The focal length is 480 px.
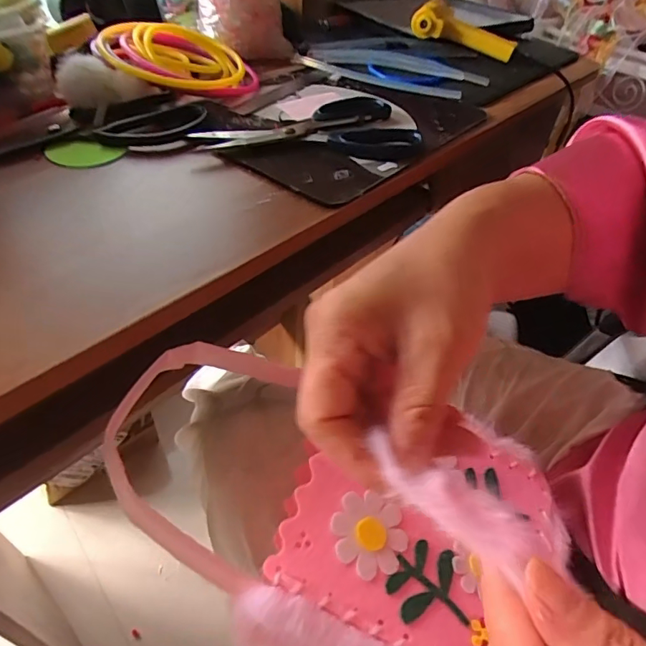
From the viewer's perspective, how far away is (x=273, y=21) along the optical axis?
0.521 m

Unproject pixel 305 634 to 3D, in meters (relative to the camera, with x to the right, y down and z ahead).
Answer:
(-0.007, 0.133, 0.206)

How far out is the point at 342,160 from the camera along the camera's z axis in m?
0.375

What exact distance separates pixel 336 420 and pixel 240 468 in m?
0.121

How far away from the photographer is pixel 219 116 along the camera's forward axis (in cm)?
41.3

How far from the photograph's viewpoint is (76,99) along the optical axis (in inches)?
15.64

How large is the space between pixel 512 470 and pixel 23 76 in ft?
1.554

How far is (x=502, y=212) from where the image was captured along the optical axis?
21.7 cm

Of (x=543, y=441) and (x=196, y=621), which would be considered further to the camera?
(x=196, y=621)

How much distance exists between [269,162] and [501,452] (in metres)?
0.262

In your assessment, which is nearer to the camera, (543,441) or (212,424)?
(212,424)

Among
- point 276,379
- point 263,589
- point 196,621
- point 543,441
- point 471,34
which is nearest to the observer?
point 263,589

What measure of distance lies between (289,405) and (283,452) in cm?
4.3

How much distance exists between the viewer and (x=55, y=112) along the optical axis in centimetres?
39.7

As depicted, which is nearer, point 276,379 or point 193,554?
point 193,554

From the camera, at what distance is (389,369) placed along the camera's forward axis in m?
0.182

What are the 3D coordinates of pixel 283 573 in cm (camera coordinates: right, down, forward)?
(-1.8, 11.4, 21.9)

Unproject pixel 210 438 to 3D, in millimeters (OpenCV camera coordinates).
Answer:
(-69, 71, 293)

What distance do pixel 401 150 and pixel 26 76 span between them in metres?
0.314

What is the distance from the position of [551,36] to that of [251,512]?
83.8 centimetres

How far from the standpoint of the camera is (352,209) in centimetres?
33.7

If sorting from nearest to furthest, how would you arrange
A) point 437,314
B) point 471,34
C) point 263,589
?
point 437,314
point 263,589
point 471,34

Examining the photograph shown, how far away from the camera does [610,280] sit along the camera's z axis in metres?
0.281
